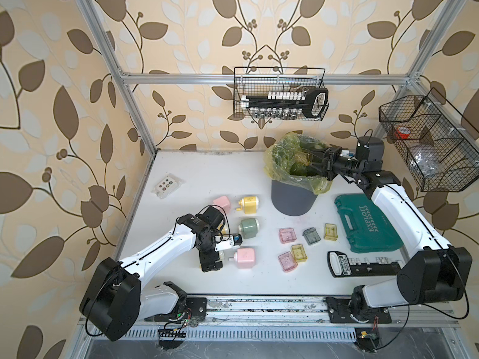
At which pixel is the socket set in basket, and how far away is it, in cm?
(313, 102), 85.0 cm
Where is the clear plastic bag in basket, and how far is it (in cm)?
(427, 161), 71.2 cm
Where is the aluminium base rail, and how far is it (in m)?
(238, 310), 0.767 m
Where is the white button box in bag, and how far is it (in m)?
(168, 183), 1.051 m
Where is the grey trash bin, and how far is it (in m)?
(288, 200), 1.009 m
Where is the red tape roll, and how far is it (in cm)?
(402, 132), 81.9 cm
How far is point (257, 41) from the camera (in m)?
0.834
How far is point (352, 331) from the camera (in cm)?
72.3
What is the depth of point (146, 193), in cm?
107.6
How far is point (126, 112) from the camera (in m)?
1.029
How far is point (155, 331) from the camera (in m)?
0.722
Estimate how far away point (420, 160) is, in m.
0.712
